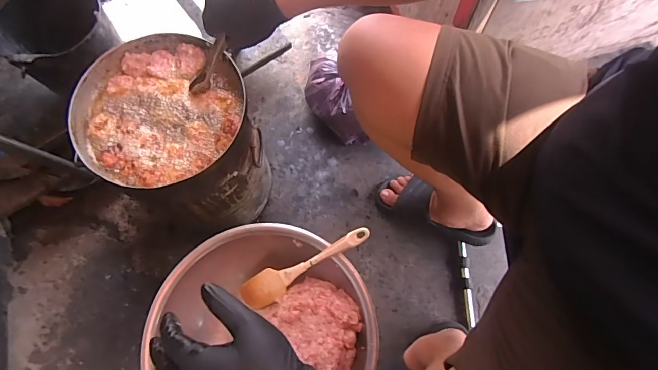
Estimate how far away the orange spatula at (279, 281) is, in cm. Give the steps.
Edges: (244, 303), (366, 227)
Physical size ≈ 21.4 cm
Apparent size = √((366 - 244)² + (303 - 227)²) = 144 px
Focal length ≈ 380 px
Distance from the camera = focal length × physical size / apparent size = 380 × 21.4 / 144 = 56.5 cm
